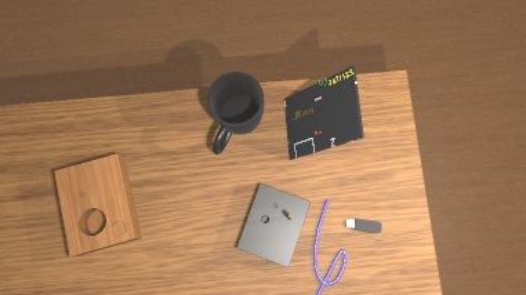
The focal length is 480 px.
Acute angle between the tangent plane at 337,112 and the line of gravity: 34 deg
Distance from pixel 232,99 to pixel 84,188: 25.5 cm
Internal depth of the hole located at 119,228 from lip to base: 0.4 cm
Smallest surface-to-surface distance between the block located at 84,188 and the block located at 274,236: 14.5 cm
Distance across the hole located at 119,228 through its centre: 2.2 cm
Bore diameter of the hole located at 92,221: 3.9 cm
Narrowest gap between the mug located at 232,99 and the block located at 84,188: 13.9 cm
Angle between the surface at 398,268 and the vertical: 90 deg
